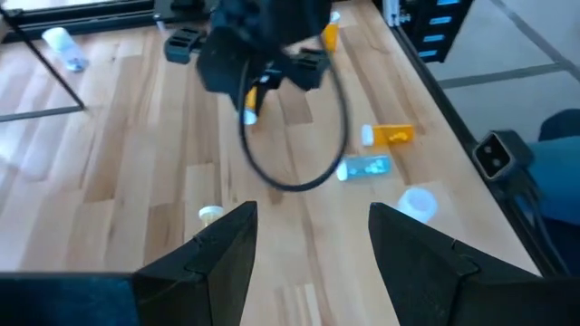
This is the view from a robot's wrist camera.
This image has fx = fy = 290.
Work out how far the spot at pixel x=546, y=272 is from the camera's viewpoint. 11.4 inches
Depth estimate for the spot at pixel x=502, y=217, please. 12.8 inches
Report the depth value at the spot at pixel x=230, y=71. 9.4 inches
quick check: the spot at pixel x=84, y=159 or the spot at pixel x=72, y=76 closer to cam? the spot at pixel x=84, y=159
